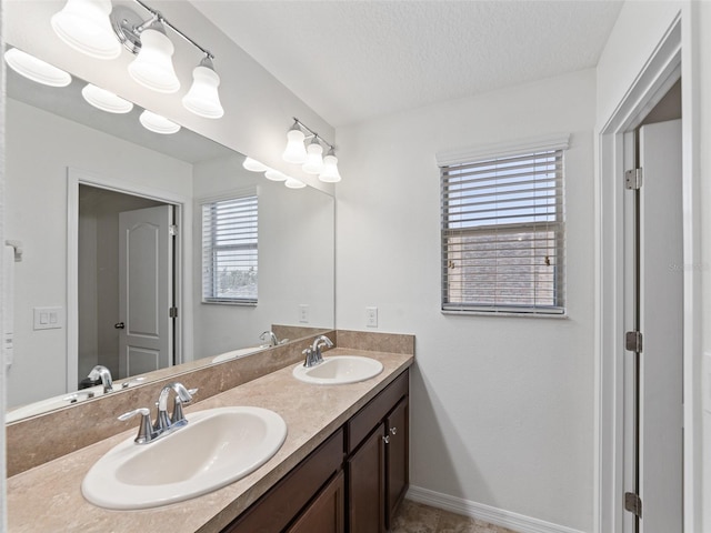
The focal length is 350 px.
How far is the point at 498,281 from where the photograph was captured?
1.90 metres

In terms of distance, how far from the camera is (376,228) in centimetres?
220

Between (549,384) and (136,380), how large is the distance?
188 cm

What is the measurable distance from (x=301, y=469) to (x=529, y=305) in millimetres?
1411

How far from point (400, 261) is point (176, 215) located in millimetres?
1253

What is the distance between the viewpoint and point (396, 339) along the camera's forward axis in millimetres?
2129

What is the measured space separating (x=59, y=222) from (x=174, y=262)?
16.9 inches

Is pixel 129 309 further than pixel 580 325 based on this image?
No

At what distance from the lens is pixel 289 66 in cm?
172

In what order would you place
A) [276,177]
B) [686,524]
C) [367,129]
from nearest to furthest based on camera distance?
[686,524] → [276,177] → [367,129]

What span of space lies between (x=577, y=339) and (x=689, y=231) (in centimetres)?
113

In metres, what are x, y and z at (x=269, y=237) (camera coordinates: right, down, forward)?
(-0.47, -0.16, 1.89)

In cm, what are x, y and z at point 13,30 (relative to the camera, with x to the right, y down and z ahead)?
(-88, -61, 89)

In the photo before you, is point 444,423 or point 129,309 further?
point 444,423

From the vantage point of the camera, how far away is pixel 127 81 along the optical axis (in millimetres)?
1145

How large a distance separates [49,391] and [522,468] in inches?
82.9

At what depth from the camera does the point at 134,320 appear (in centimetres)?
122

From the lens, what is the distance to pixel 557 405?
5.86ft

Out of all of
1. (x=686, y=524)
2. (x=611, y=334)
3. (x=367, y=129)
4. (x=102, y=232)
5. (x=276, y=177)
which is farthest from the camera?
(x=367, y=129)

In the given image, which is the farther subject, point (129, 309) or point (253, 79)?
point (253, 79)

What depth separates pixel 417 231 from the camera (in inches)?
81.8

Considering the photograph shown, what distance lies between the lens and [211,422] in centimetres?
117

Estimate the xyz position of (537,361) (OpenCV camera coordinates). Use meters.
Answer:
(0.96, 0.50, 1.82)
